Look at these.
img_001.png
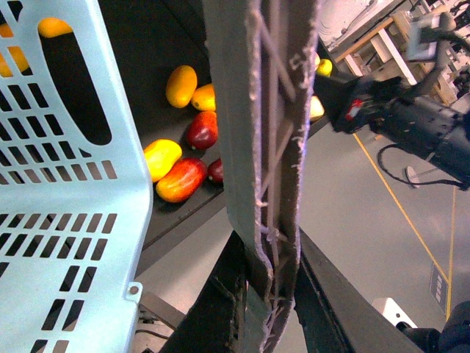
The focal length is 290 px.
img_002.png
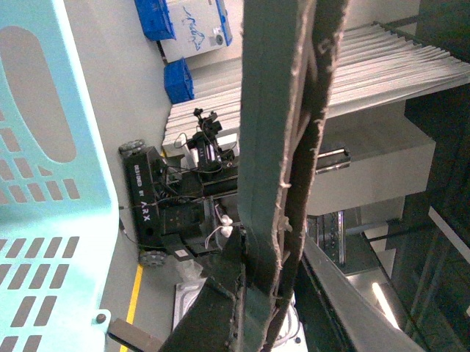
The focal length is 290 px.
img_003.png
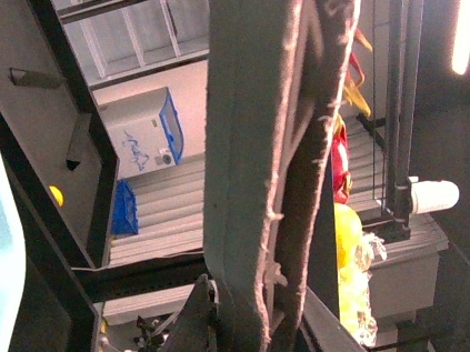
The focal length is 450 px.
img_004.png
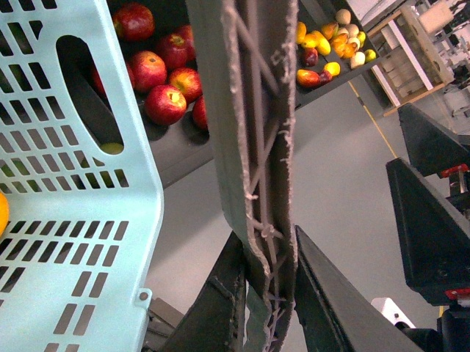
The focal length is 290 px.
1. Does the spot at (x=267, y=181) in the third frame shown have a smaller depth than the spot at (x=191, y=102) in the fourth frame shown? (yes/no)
Yes
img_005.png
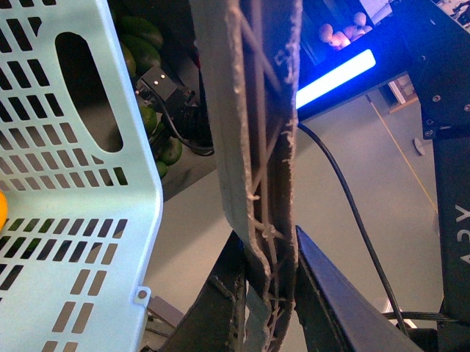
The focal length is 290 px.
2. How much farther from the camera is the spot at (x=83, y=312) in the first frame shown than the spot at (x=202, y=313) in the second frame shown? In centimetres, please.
15.2
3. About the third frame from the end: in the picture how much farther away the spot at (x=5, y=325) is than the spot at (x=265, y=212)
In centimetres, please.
17.6
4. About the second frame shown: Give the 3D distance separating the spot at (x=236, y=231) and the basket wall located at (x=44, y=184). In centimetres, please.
24.4
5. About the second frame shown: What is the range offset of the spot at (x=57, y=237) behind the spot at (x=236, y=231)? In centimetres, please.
18.1
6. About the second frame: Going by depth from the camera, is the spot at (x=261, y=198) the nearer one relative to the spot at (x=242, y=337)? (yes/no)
Yes
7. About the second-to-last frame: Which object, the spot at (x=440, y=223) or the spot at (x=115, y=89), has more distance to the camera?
spot at (x=115, y=89)
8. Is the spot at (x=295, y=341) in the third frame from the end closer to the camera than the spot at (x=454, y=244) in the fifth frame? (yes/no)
Yes
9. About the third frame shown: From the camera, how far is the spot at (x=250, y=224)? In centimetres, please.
6.6
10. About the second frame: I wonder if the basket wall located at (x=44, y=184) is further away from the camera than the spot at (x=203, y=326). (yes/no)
Yes
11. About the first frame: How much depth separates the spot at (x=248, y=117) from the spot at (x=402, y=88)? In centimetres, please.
20.7
